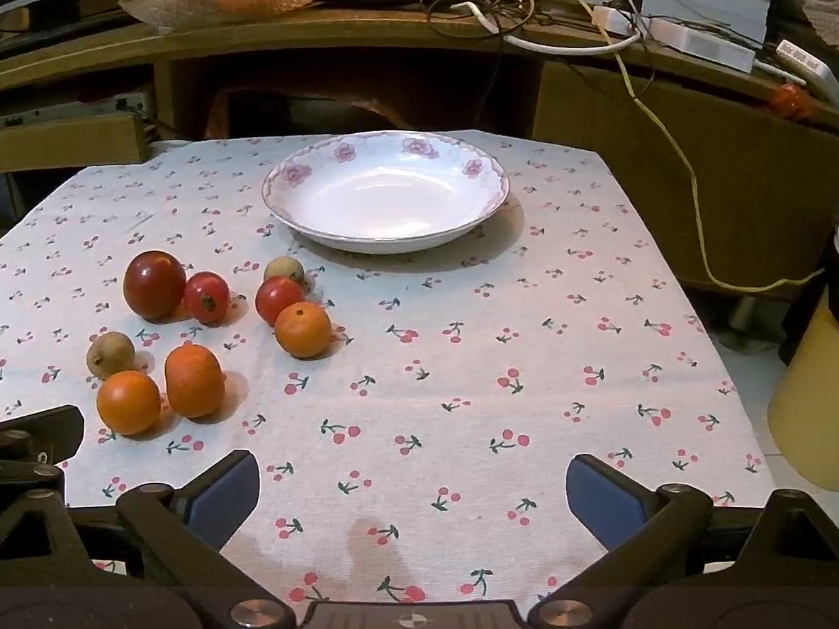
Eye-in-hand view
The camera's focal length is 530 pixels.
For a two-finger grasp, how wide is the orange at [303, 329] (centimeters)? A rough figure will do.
Roughly 3 centimeters
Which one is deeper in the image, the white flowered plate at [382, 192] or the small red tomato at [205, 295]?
The white flowered plate
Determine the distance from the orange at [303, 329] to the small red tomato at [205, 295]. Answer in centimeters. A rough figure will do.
Roughly 7 centimeters
